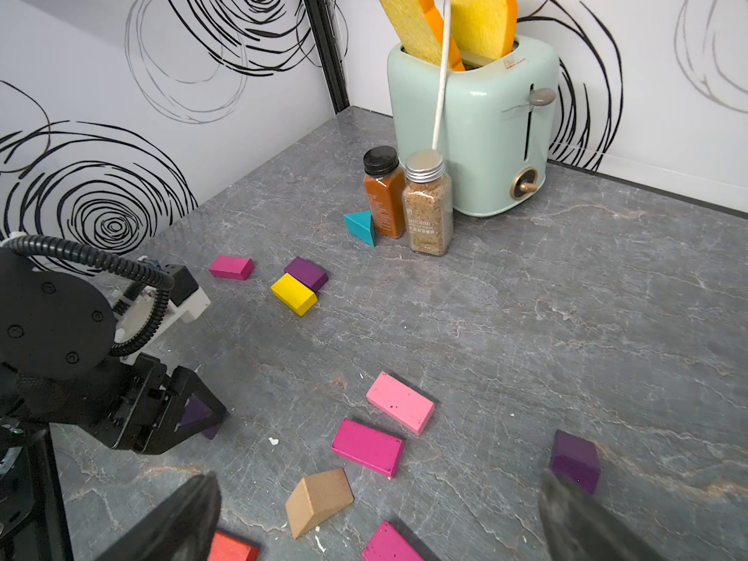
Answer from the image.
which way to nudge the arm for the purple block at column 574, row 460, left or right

right

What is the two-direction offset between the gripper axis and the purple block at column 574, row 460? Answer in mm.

143 mm right, 122 mm down

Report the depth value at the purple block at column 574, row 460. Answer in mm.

248 mm

